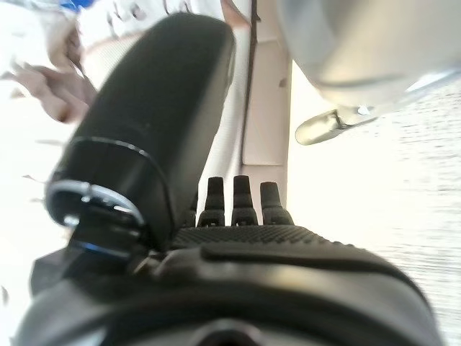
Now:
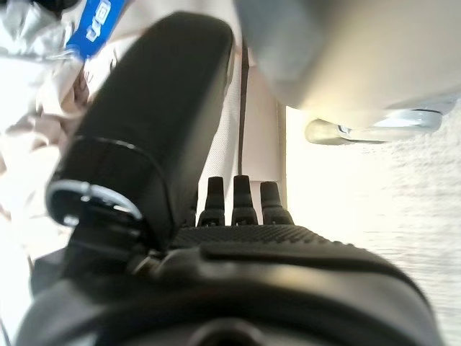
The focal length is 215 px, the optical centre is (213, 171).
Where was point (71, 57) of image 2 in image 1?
[65, 7]
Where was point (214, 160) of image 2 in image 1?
[228, 130]
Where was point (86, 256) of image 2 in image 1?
on the gripper
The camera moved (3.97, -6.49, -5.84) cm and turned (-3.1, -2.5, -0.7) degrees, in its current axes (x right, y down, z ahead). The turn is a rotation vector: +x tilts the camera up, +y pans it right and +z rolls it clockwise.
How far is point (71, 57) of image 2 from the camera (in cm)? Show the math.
Match in image 1: (65, 7)
Lens distortion: small
Without the rotation = (65, 7) rotated by (3.1, 2.5, 0.7) degrees = (74, -9)
Disparity in y = -9 − 57 = -66 px
Pixels from centre = -9 − 171 = -180 px
Depth = (focal length × move down − pixels from centre × move ahead) / disparity = (215 × (-6.49) − (-180) × (-5.84)) / (-66) = (-1395.35 − 1051.2) / (-66) = -2446.55 / (-66) = 37.1 cm
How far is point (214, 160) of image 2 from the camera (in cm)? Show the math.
Match in image 1: (228, 130)
Lens distortion: small
Without the rotation = (228, 130) rotated by (3.1, 2.5, 0.7) degrees = (238, 118)
Disparity in y = 118 − 160 = -42 px
Pixels from centre = 118 − 171 = -53 px
Depth = (focal length × move down − pixels from centre × move ahead) / disparity = (215 × (-6.49) − (-53) × (-5.84)) / (-42) = (-1395.35 − 309.52) / (-42) = -1704.87 / (-42) = 40.6 cm
